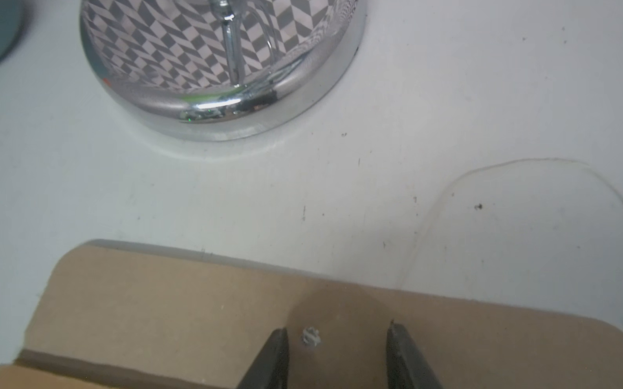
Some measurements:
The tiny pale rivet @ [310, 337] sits 11 cm from the camera.
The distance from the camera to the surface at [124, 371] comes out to 11 cm.
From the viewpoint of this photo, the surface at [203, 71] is 13 cm away.
